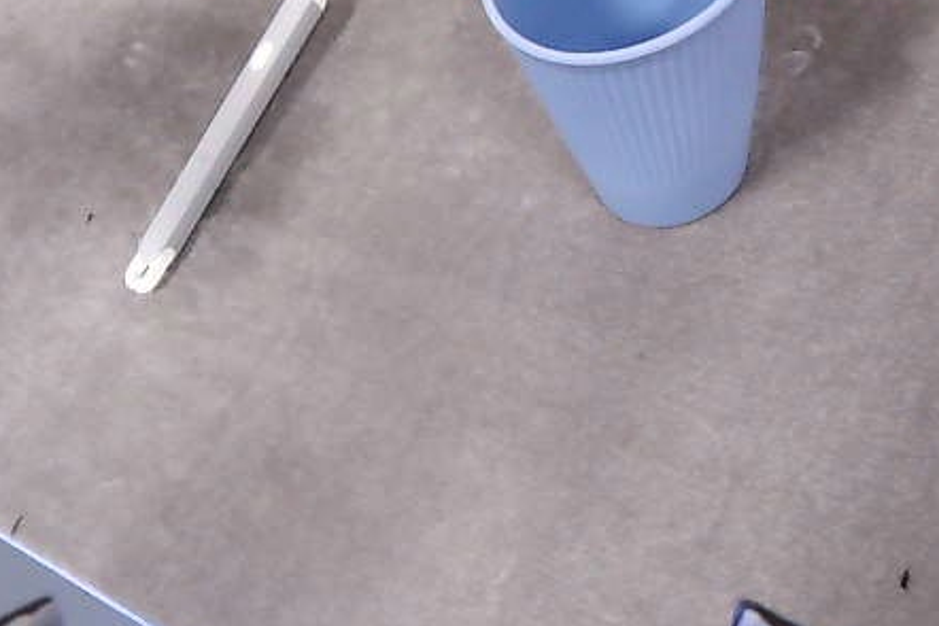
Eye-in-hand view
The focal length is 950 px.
Which direction, right or left, is a sideways-moving arm going if it passes over the grey-blue handle before the blue cup?
(A) right
(B) left
=> A
For the grey-blue handle and the blue cup to be equally far from the camera by moving only the blue cup, should the blue cup go away from the camera or toward the camera?
(A) away from the camera
(B) toward the camera
=> A
Sweeping the grey-blue handle farther from the blue cup: fingers go on which side of the grey-blue handle, right or left, in the camera view?
(A) right
(B) left
=> A
